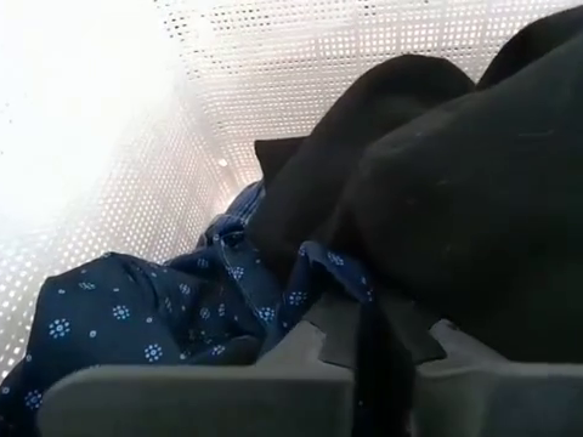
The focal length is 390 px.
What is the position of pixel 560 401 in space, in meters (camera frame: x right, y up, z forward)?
(0.023, -0.016, 0.032)

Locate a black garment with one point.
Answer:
[509, 182]

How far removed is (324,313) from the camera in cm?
7.5

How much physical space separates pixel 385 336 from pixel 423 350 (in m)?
0.014

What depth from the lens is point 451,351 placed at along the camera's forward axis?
0.060 m

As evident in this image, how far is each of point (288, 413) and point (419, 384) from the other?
0.030 m

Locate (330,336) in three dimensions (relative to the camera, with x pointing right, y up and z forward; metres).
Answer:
(0.007, -0.020, 0.067)

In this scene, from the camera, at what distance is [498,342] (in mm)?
82

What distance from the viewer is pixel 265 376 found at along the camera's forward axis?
34mm

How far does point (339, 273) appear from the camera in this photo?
89 mm

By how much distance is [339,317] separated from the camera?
7.4 cm

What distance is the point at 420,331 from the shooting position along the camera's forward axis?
0.219 ft

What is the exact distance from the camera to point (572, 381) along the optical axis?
0.104 ft
